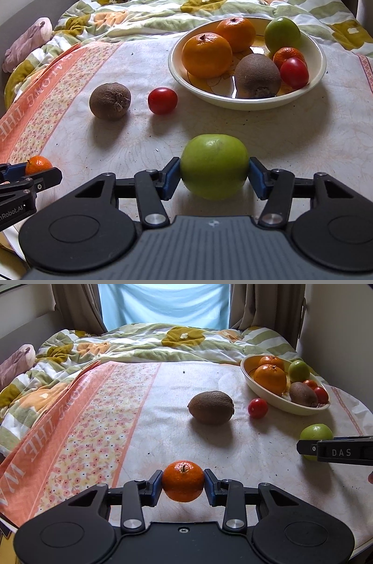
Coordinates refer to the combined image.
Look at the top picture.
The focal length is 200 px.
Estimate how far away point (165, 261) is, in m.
0.039
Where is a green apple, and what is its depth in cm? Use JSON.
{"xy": [214, 166], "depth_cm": 11.6}
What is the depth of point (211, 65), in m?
0.220
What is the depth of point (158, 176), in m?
0.104
